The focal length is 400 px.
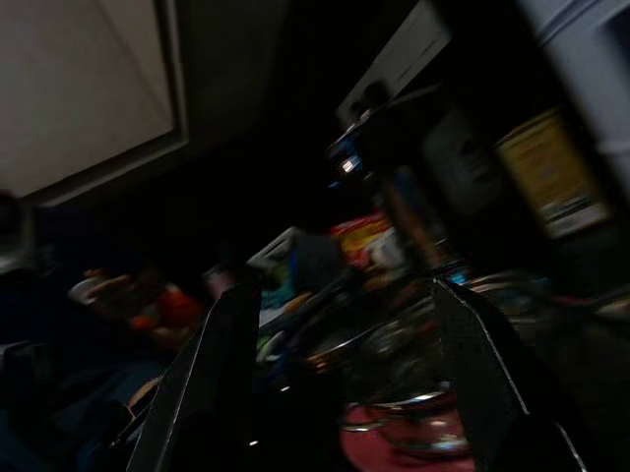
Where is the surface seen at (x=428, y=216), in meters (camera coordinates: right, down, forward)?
(0.141, -0.016, 0.493)

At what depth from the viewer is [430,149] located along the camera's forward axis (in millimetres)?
476

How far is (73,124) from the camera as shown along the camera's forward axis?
0.976 meters

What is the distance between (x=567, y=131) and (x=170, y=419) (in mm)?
520

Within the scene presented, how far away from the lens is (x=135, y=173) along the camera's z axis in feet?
3.540

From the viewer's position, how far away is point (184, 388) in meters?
0.067

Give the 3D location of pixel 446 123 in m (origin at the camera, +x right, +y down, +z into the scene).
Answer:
(0.160, -0.129, 0.481)

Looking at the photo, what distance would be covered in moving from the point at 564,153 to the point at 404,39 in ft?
1.150

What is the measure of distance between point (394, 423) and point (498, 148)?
37.4 cm

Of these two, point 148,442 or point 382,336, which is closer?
point 148,442

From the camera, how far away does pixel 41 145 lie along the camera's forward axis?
1.009 meters

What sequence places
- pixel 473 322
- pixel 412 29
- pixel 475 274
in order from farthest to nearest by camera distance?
pixel 412 29 > pixel 475 274 > pixel 473 322

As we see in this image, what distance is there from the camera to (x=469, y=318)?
8.7 centimetres

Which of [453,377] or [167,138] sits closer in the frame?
[453,377]

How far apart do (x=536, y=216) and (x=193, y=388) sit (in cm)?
51.8

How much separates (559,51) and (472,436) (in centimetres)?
31.3

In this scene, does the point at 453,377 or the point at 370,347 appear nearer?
the point at 453,377

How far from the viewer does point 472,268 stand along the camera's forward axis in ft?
1.552

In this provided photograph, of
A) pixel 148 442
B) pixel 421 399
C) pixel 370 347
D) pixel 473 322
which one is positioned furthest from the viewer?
pixel 370 347

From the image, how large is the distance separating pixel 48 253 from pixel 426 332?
0.834 meters

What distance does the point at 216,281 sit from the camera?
107.3 cm

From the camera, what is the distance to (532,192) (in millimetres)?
485

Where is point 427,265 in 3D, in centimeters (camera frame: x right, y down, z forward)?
(14.8, 4.7, 52.3)
